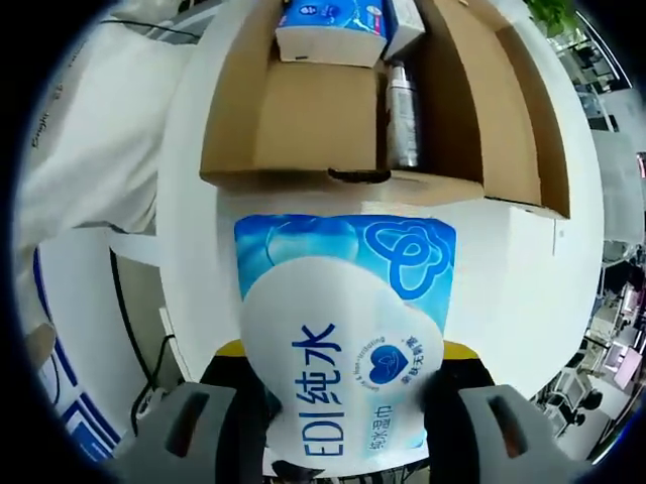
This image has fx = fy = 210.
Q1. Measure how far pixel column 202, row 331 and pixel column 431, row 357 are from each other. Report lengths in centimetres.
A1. roughly 21.3cm

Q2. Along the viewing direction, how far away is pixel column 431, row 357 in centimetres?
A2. roughly 6.6cm

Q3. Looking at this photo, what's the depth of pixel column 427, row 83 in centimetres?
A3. roughly 13.3cm

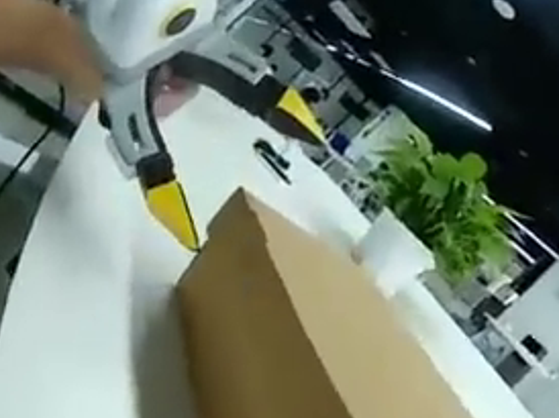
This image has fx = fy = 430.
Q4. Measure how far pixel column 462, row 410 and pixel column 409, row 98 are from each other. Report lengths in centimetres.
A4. roughly 546.6cm

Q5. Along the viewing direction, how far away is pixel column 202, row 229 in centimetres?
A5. roughly 46.7cm

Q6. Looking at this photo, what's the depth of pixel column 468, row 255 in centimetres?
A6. roughly 79.3cm

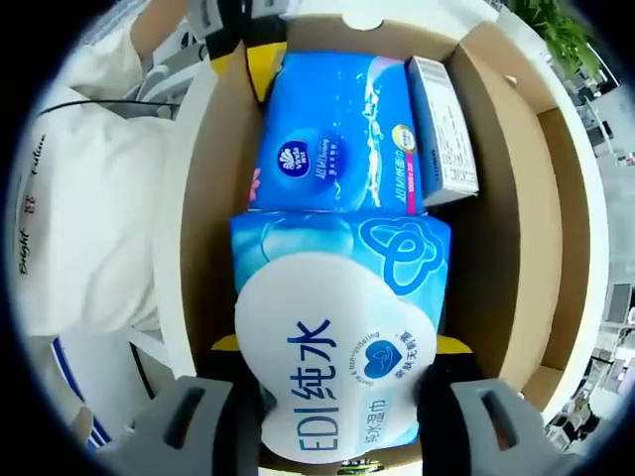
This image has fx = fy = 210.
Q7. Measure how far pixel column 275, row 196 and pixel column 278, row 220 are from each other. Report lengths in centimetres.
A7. roughly 2.6cm

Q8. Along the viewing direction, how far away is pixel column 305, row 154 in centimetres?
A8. roughly 10.0cm

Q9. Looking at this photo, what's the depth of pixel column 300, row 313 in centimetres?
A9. roughly 6.4cm

